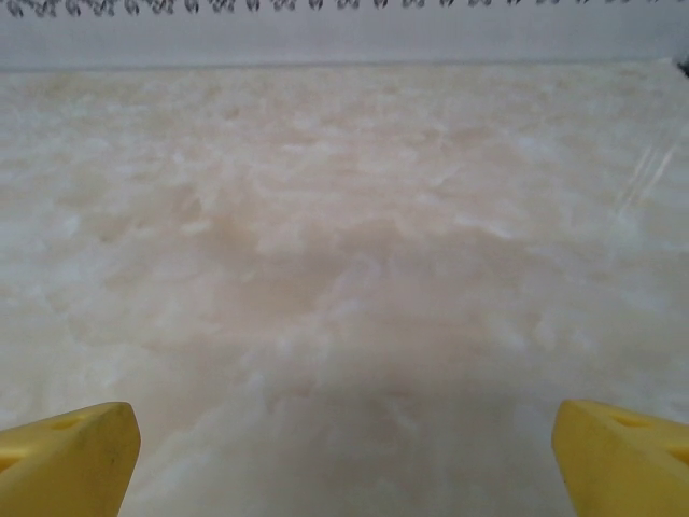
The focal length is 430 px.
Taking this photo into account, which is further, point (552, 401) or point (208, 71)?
point (208, 71)

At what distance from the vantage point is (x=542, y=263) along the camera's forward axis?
22.0 cm

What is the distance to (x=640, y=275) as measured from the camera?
0.697 feet

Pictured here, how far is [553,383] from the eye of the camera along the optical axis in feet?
0.580

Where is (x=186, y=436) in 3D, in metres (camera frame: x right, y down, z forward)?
(-0.063, 0.070, 0.169)

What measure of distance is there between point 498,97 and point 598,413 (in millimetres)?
311

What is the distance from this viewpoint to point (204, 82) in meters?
0.378

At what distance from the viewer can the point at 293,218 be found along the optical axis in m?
0.253

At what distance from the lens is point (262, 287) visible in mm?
218

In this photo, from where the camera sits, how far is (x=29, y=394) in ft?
0.602

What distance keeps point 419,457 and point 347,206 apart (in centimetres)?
14.8

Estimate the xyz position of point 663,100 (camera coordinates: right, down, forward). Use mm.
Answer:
(246, -125, 324)

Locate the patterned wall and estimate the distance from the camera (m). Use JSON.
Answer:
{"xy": [345, 32], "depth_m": 0.404}

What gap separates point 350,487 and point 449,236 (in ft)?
0.457

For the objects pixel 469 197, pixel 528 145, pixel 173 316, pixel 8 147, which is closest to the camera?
pixel 173 316

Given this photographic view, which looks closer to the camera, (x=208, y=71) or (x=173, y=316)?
(x=173, y=316)

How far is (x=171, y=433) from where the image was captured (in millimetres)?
170

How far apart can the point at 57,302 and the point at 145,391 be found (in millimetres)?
80
